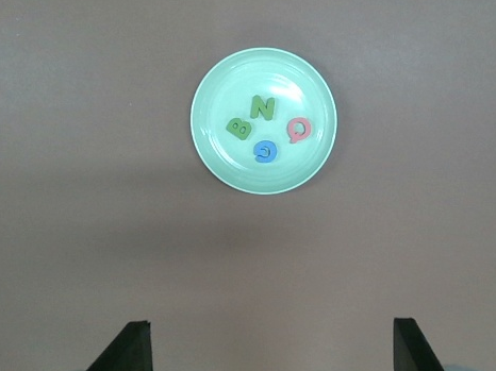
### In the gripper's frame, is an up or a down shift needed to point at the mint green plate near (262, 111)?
up

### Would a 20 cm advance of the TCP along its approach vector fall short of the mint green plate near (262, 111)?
yep

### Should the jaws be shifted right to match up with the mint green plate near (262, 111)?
nope

